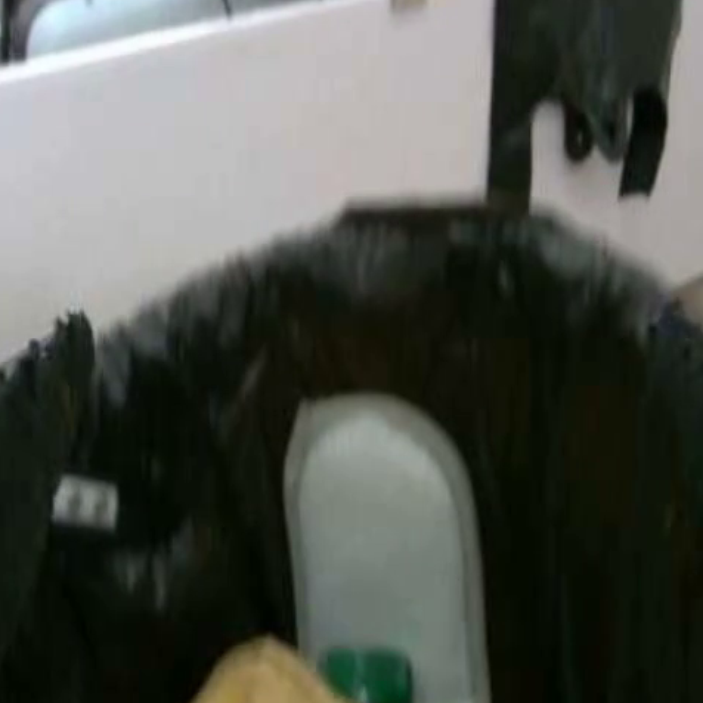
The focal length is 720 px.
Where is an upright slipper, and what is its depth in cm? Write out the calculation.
Location: (377, 527)
Edge pixels: (296, 617), (483, 598)
Span in pixels = √((483 − 296)² + (617 − 598)²) = 188 px
Physical span ≈ 7.7 cm
Distance = focal length × physical span / span in pixels = 720 × 7.7 / 188 = 29.5 cm
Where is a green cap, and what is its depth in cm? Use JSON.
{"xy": [368, 680], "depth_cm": 27.0}
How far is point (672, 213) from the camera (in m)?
1.005
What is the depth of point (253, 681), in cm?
26.1
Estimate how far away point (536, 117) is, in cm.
84.6
